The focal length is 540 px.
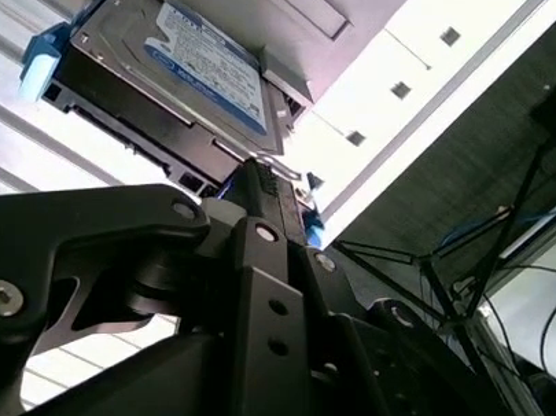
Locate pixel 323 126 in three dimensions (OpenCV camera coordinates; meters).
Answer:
(0.028, -0.051, 0.349)

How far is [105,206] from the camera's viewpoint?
0.324 ft

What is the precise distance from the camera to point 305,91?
0.305 metres

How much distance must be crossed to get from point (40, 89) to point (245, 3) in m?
0.167

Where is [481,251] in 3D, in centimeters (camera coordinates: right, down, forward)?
(49.8, 11.0, 139.1)

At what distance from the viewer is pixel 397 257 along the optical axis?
1377 mm

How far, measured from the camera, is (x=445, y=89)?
1.131ft

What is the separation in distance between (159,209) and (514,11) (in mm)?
289

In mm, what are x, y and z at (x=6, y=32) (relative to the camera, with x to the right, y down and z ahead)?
(-156, -101, 301)

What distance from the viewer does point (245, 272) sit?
0.099m

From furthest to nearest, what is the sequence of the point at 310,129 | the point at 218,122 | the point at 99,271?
the point at 310,129, the point at 218,122, the point at 99,271

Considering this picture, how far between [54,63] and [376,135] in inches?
9.36

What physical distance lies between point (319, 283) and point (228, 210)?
3.2 cm

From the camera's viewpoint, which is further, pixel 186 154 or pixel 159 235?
pixel 186 154

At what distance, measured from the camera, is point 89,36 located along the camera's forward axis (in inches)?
6.75

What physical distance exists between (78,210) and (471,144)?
127.1cm

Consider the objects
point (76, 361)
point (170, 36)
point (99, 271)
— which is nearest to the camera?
point (99, 271)

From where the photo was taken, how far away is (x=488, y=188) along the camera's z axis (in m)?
1.336

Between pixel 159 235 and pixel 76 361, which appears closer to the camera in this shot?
pixel 159 235

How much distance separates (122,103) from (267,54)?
0.151 metres

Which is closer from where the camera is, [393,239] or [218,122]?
[218,122]

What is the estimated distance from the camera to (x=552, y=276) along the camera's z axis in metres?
1.313

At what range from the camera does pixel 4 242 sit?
0.257 feet
